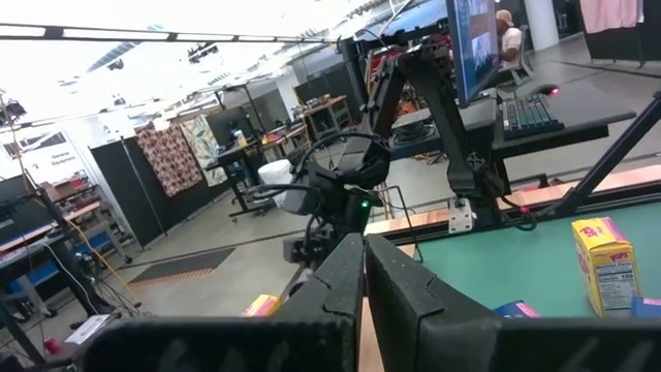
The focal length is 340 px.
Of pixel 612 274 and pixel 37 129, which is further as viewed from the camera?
pixel 37 129

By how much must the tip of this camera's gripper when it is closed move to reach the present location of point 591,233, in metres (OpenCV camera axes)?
(0.310, 0.035, 0.301)

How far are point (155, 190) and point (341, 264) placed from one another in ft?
18.928

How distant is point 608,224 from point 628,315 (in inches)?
4.31

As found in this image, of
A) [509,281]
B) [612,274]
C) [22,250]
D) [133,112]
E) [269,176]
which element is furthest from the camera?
[133,112]

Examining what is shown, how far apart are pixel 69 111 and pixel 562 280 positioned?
566.0 centimetres

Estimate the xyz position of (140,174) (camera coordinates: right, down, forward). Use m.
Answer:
(-2.883, -0.225, 4.980)

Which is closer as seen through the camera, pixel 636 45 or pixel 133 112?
pixel 636 45

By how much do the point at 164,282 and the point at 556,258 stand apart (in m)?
3.784

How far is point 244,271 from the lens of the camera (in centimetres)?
308.6

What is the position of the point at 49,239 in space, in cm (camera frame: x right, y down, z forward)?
(-227.9, 40.1, 265.1)

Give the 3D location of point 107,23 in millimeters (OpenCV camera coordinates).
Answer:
(-2005, -1474, 2942)

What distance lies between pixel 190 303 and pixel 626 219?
119.79 inches

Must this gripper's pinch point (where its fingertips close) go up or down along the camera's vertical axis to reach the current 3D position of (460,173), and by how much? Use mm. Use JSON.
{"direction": "up", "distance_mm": 51}

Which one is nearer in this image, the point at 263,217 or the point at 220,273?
the point at 220,273

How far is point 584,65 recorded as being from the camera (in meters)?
5.031

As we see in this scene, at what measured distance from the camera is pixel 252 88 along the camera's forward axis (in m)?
5.182

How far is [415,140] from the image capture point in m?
1.157

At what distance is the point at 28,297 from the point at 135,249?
1.528 meters

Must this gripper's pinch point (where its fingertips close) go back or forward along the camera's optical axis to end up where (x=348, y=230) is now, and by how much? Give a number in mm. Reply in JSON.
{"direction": "forward", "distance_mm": 375}

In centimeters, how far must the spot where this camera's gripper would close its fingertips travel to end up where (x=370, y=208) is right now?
39.9

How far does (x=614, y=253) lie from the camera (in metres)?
0.381

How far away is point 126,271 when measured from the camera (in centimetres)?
439.6

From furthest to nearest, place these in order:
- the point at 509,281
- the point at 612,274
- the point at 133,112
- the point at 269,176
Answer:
the point at 133,112 → the point at 269,176 → the point at 509,281 → the point at 612,274

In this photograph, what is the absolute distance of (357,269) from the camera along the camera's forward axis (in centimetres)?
7.9

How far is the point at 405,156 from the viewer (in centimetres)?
116.8

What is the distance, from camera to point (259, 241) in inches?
143.18
